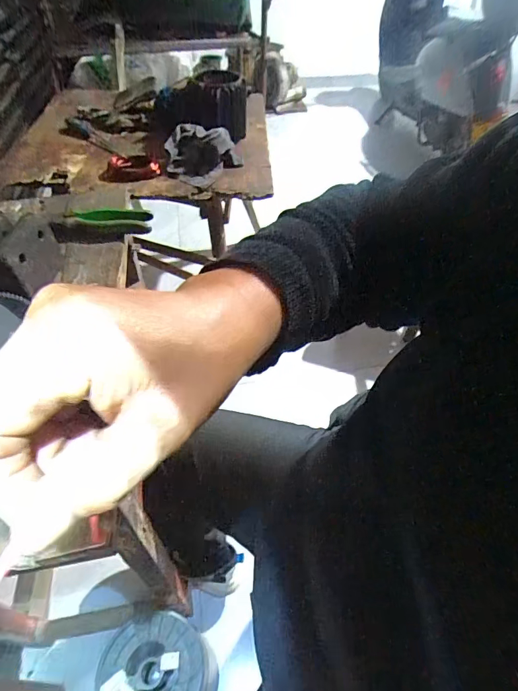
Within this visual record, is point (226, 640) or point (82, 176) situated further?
point (82, 176)

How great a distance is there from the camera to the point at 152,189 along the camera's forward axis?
100.3 centimetres

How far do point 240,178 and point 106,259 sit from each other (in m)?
0.578

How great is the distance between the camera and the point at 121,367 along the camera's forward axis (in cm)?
14.7

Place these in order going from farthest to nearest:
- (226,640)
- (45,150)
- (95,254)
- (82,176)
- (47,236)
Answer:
(45,150)
(82,176)
(226,640)
(95,254)
(47,236)

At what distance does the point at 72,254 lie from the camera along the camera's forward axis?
0.594 m

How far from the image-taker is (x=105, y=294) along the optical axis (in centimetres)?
16.0

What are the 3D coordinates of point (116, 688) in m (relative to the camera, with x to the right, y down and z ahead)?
(-0.233, 0.562, 0.666)

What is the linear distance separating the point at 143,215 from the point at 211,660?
2.946 feet

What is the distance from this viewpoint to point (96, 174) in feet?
3.374

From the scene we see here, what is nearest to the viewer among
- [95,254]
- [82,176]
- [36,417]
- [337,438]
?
[36,417]

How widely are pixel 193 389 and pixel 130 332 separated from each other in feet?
0.118

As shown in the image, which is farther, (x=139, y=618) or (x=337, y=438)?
(x=139, y=618)

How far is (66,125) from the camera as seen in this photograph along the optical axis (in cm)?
120.7

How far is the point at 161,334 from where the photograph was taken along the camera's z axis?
16.1 cm

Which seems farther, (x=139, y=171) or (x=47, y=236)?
(x=139, y=171)

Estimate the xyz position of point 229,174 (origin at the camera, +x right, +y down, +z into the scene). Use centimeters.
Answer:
(-7.5, -43.5, 103.2)

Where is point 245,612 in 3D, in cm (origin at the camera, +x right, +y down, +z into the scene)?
(-2.9, 57.2, 87.2)

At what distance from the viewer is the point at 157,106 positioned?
3.877 feet

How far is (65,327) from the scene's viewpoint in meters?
0.142

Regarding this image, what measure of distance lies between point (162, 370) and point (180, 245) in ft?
5.513

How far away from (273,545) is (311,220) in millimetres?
311

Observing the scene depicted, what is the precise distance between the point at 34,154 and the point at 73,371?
1249mm
